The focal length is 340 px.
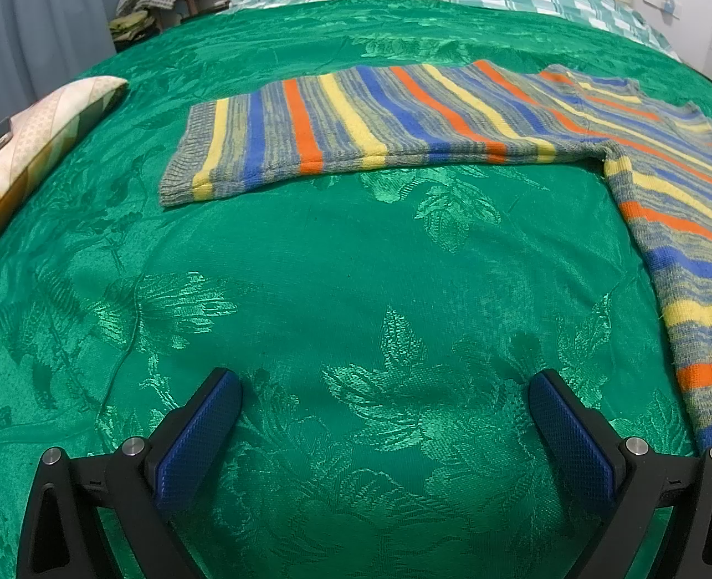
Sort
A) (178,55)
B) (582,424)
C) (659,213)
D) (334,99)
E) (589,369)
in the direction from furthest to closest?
(178,55) > (334,99) > (659,213) > (589,369) > (582,424)

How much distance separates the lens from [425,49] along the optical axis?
247mm

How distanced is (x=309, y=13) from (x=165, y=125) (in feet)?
1.535

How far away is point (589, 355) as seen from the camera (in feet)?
0.297

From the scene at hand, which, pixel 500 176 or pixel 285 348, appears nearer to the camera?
pixel 285 348

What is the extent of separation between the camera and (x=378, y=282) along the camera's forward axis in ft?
0.359

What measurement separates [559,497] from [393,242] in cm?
9.9

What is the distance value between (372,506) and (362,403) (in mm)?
29

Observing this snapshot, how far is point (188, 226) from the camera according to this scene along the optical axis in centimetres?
13.4

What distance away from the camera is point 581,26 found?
53.2cm

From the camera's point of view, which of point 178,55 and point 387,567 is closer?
point 387,567

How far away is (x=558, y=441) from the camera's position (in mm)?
71

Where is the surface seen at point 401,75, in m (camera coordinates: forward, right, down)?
(0.192, 0.028, -0.140)

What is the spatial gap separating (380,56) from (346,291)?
0.236 metres

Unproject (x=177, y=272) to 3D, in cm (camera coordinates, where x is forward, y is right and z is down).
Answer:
(11.8, -6.8, -0.6)

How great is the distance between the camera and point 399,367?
0.093m

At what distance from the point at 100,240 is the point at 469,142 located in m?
0.189

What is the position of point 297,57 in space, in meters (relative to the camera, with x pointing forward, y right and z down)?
(0.243, -0.054, -0.197)

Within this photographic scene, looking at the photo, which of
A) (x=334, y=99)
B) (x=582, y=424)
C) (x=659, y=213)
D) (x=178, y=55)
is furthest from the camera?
(x=178, y=55)

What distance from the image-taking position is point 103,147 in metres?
0.200

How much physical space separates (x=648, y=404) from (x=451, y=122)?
0.157 meters

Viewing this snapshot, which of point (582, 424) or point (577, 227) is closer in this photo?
point (582, 424)

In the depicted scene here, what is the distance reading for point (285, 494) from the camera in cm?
7.9
